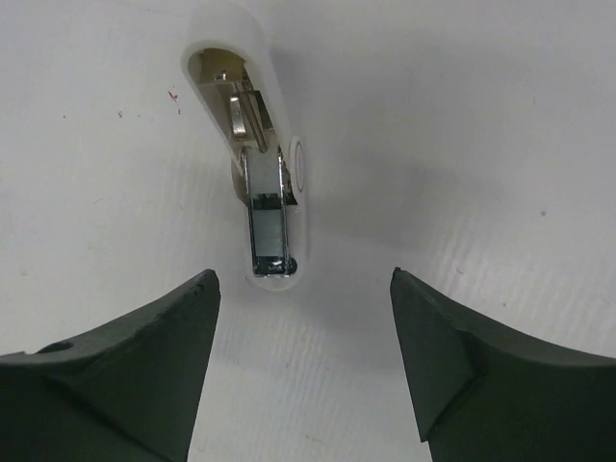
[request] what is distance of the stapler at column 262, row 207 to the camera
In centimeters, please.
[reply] 15 centimeters.
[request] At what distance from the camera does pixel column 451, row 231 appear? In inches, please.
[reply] 6 inches.
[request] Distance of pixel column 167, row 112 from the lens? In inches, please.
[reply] 7 inches.
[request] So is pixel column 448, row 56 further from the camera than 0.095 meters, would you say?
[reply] Yep.
